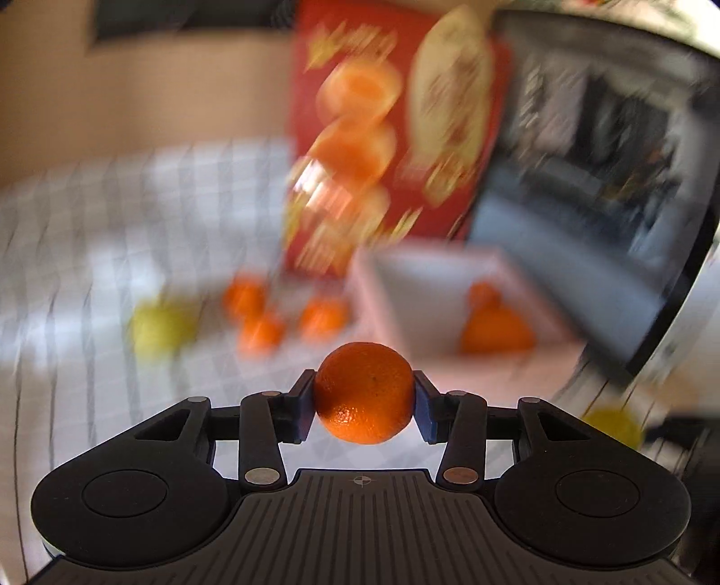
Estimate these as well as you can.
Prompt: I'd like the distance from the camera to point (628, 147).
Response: 0.336 m

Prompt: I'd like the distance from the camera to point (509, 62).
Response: 0.332 m

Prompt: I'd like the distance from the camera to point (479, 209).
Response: 0.471 m

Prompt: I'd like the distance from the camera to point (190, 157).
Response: 0.326 m

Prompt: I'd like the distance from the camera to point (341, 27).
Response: 0.266 m

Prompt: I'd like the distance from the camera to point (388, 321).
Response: 0.279 m

